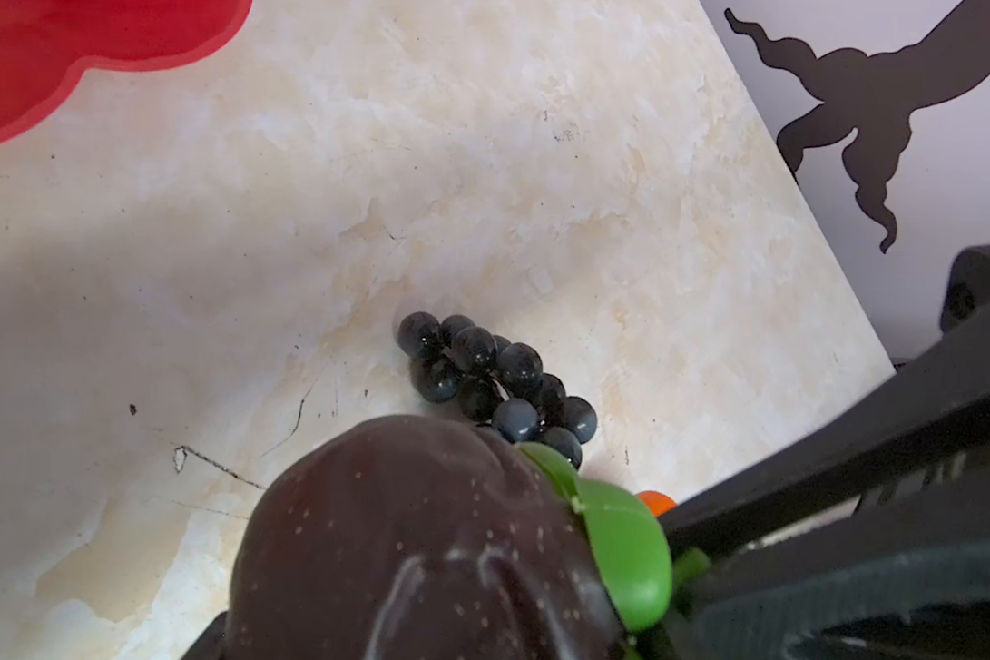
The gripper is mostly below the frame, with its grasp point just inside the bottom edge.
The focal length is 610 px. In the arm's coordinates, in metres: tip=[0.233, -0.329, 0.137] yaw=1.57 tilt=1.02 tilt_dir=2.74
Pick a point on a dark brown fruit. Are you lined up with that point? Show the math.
Dark brown fruit: pixel (408, 631)
Spot straight below the gripper: (437, 648)
Offset right in the picture ≈ -0.019 m
Offset up in the picture ≈ 0.003 m
Picture right, in the arm's axes = (cos(yaw), sin(yaw)) = (cos(1.57), sin(1.57)) = (0.001, 1.000)
Picture up, in the arm's axes = (-sin(yaw), cos(yaw)) = (-1.000, 0.001)
Move = offset right × picture right + offset up × picture up = -0.019 × (0.001, 1.000) + 0.003 × (-1.000, 0.001) = (-0.003, -0.019) m
Target = tip + move = (0.233, -0.329) + (-0.003, -0.019) = (0.230, -0.348) m
Distance to move = √((-0.003)² + (-0.019)²) = 0.019 m
Lined up (within 0.02 m)? 0.019 < 0.02, so yes
